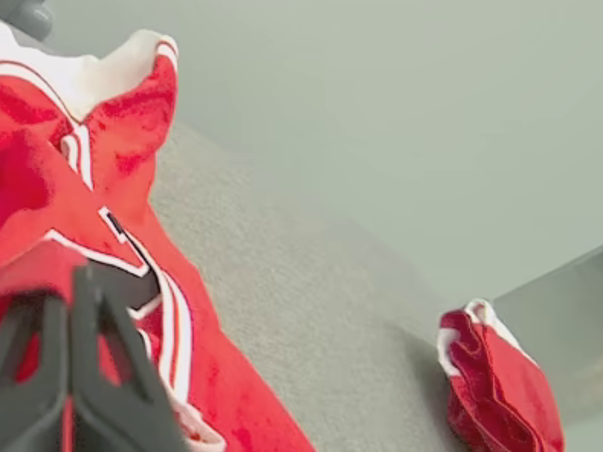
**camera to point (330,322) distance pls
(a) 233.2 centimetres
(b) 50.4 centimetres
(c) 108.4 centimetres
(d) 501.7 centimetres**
b

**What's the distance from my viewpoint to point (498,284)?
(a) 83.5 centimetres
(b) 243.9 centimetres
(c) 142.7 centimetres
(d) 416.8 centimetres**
c

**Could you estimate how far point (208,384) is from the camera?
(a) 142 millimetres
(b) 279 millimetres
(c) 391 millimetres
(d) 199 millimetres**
b

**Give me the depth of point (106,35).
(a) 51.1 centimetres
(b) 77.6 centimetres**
b

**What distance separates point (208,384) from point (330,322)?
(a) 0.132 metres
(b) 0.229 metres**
b

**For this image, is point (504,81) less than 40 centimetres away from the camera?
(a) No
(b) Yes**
a

